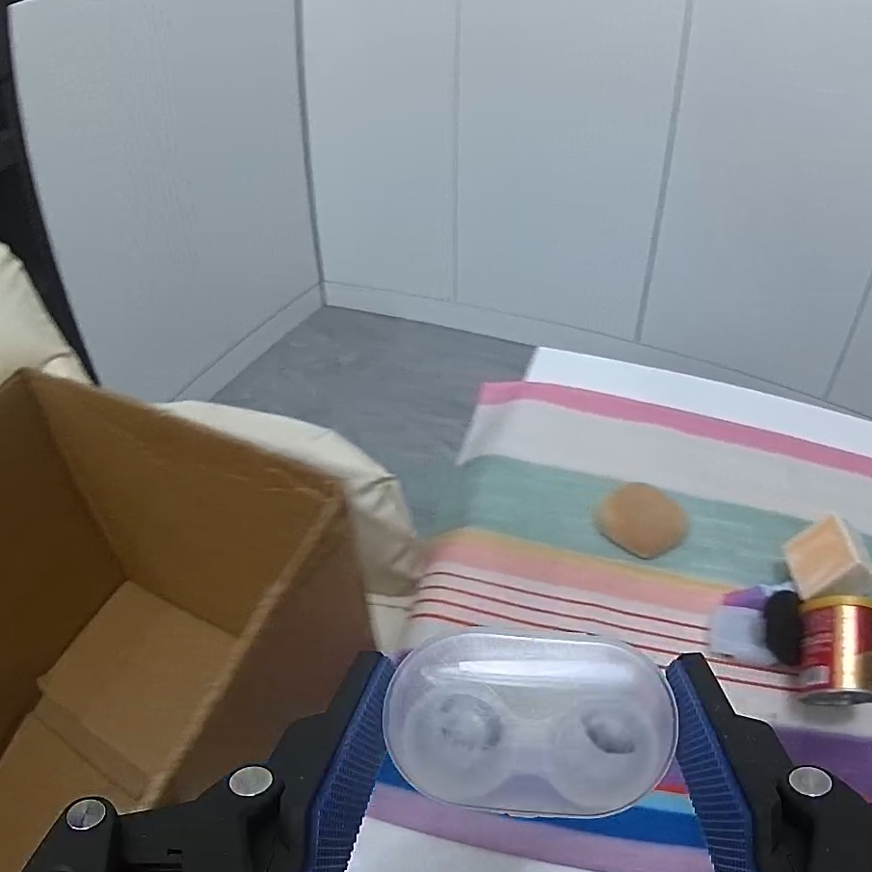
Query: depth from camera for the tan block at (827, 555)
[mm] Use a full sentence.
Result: The estimated depth of the tan block at (827, 555) from the camera is 375 mm.
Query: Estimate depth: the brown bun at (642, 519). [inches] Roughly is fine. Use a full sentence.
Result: The range from the camera to the brown bun at (642, 519) is 17 in.
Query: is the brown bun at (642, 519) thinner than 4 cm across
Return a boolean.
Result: false
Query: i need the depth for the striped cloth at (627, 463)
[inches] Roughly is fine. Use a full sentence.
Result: Measured from the camera, the striped cloth at (627, 463) is 20 in away.
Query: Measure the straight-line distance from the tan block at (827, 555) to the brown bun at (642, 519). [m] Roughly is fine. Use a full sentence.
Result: The direct distance between the tan block at (827, 555) and the brown bun at (642, 519) works out to 0.14 m.
